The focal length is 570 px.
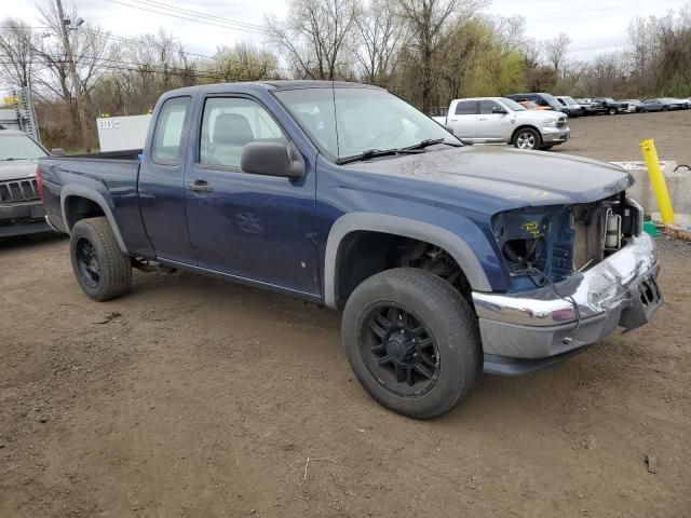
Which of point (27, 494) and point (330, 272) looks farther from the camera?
point (330, 272)

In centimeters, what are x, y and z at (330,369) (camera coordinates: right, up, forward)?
(-10, -74, 383)

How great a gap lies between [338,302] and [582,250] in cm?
144

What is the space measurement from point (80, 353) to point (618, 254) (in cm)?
375

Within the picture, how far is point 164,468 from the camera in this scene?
2.84 m

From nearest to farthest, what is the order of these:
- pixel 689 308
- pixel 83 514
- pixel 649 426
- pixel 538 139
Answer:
pixel 83 514, pixel 649 426, pixel 689 308, pixel 538 139

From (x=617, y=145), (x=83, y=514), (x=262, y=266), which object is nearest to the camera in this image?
(x=83, y=514)

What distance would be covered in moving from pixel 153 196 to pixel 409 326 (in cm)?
240

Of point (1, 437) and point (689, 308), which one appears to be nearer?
point (1, 437)

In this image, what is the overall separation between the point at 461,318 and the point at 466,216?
1.70 feet

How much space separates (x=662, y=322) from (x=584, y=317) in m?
2.00

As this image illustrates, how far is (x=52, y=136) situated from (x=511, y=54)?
39505mm

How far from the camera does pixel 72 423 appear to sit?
3.30 meters

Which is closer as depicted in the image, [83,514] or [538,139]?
[83,514]

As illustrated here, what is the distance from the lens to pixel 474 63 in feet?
137

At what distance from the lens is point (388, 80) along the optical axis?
40.3 metres

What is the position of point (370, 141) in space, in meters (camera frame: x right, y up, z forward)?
(0.17, 0.77, 3.78)

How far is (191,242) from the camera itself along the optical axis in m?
4.25

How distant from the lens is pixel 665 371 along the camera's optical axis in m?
3.57

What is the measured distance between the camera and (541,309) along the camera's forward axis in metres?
2.65

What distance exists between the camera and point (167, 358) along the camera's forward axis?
13.5 ft

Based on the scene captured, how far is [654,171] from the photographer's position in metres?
6.48

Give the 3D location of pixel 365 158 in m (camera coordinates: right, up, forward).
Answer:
(0.12, 0.62, 3.54)
